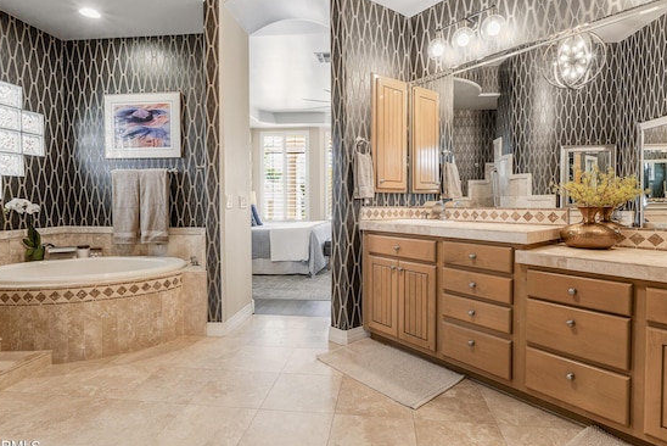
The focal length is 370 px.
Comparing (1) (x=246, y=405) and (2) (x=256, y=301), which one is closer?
(1) (x=246, y=405)

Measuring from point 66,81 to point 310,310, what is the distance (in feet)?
11.1

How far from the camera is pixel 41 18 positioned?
3.25 meters

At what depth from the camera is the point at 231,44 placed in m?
3.15

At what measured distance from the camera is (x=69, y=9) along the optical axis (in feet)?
10.1

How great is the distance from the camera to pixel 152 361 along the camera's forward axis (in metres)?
2.63

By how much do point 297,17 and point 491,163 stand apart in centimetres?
225

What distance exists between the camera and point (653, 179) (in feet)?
6.26

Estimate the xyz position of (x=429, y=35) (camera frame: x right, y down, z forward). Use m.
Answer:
(0.83, -1.62, 3.11)

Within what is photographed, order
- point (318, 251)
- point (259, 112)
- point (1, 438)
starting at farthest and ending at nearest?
1. point (259, 112)
2. point (318, 251)
3. point (1, 438)

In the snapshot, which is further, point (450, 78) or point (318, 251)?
point (318, 251)

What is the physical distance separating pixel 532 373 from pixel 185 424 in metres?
1.75

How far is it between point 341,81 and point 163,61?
6.43 feet

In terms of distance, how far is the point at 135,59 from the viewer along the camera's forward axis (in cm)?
365

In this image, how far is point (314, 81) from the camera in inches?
235

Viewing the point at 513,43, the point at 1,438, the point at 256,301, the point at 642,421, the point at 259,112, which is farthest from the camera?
the point at 259,112

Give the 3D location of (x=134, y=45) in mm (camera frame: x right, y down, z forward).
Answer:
(-1971, -1761, 3636)

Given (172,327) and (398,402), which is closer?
(398,402)

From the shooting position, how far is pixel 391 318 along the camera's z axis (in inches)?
106

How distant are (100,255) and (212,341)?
1687 millimetres

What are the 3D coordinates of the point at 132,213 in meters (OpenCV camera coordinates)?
(-1.90, -0.09, 3.53)

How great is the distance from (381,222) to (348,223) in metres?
0.30

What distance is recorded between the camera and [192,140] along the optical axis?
3.58 m
